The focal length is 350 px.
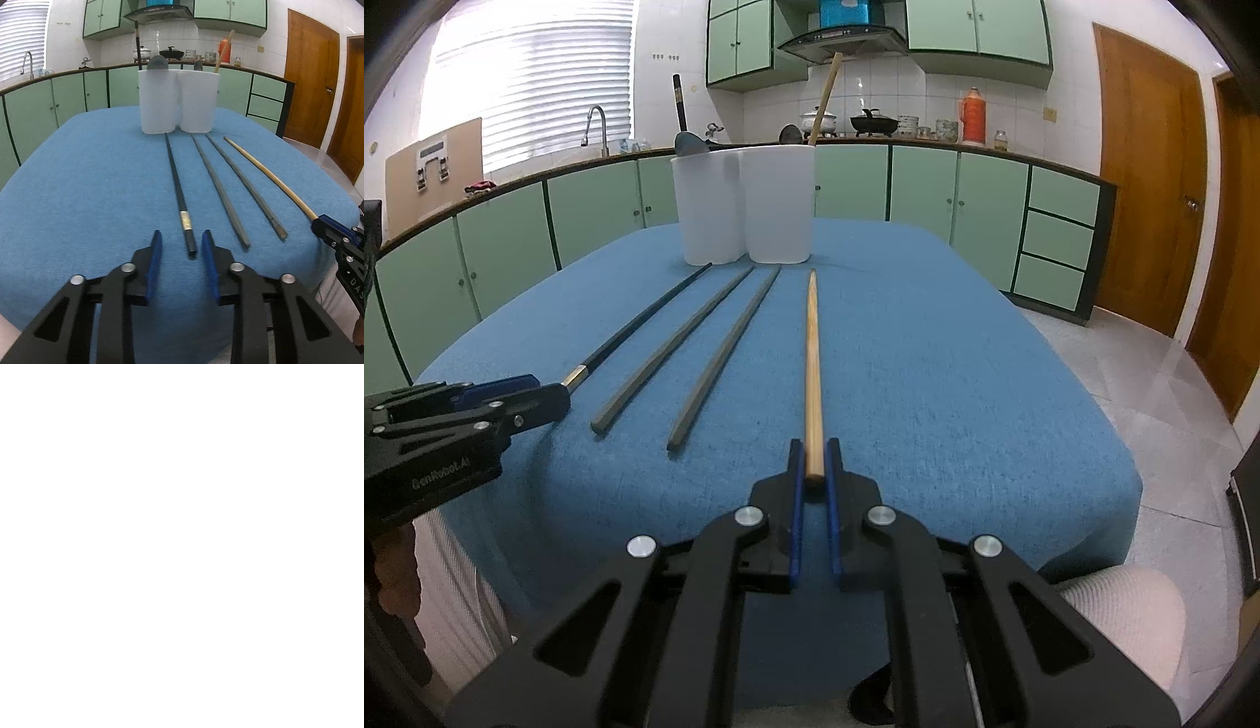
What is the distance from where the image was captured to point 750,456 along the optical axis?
0.131 metres

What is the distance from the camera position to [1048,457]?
0.408ft

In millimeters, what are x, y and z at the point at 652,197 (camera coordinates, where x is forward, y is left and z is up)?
(1422, 810, 850)

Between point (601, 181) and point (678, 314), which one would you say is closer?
point (678, 314)

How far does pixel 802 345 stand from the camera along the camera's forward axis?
0.657 feet

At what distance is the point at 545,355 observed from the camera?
0.194 meters

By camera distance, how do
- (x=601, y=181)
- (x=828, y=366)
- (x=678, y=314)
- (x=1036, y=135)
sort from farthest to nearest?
(x=1036, y=135) > (x=601, y=181) > (x=678, y=314) > (x=828, y=366)

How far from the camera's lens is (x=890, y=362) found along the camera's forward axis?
186mm

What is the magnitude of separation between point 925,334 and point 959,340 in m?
0.022

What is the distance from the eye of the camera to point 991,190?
4.410 feet

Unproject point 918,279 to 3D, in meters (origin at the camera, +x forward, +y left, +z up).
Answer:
(0.304, -0.096, 0.081)

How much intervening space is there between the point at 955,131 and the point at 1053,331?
44.58 inches

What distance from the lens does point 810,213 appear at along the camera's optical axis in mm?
325

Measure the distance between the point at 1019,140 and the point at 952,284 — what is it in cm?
207.7

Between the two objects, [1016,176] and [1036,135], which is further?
[1036,135]

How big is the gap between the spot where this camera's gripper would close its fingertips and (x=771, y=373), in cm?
6.3

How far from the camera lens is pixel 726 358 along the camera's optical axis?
0.189 m

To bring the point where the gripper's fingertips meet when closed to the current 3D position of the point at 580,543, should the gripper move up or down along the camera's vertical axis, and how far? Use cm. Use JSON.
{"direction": "down", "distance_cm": 2.8}

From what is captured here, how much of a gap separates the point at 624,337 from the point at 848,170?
1.850 meters

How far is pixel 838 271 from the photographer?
0.317m

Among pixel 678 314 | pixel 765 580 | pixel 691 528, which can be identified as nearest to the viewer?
pixel 765 580

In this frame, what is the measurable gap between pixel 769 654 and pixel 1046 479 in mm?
123

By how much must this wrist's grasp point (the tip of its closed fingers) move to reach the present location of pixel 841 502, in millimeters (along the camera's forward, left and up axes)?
(-47, -6, 2)

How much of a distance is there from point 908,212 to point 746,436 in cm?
180.1

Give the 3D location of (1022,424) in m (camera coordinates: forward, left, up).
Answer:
(0.142, -0.100, -0.027)

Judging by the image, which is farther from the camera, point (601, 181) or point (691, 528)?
point (601, 181)

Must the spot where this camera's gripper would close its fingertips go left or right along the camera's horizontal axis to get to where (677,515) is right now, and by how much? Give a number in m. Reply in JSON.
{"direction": "left", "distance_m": 0.050}
